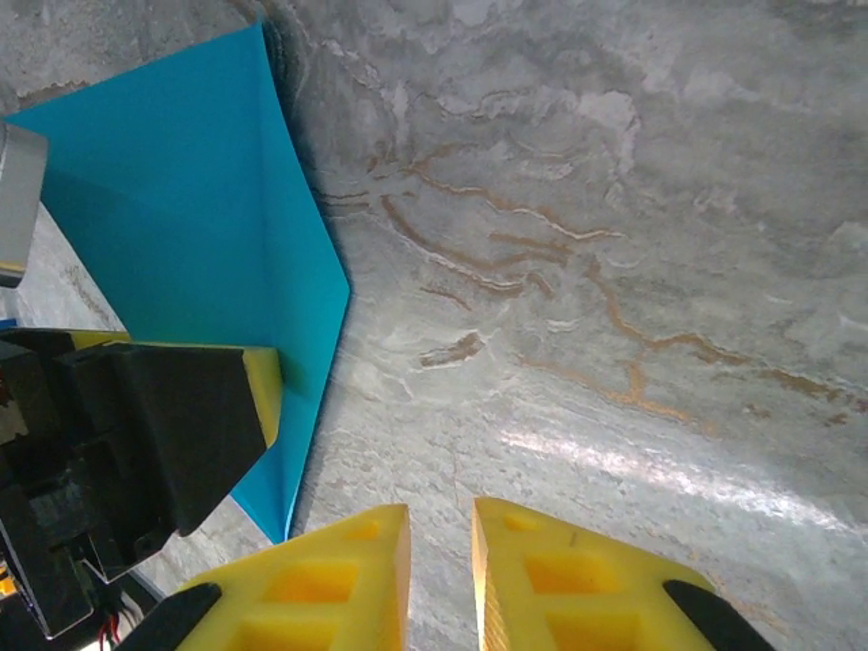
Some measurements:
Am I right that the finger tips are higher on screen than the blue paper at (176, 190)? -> No.
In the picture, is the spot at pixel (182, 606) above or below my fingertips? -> In the picture, the spot at pixel (182, 606) is below the fingertips.
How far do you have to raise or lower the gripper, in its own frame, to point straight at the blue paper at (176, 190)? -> Shift 3.7 centimeters up.
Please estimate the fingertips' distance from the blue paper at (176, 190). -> Something like 14.9 centimeters.
